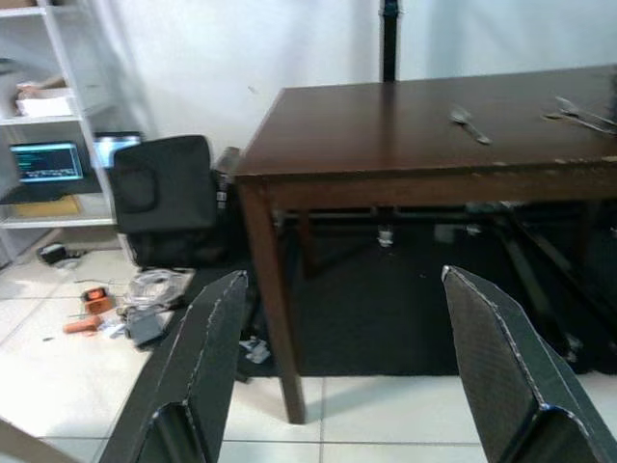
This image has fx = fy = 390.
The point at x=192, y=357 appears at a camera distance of 8 cm.
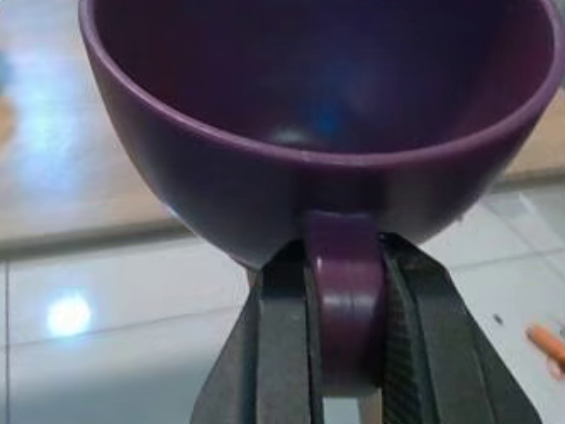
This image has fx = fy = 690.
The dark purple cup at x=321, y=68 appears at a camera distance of 18 cm.
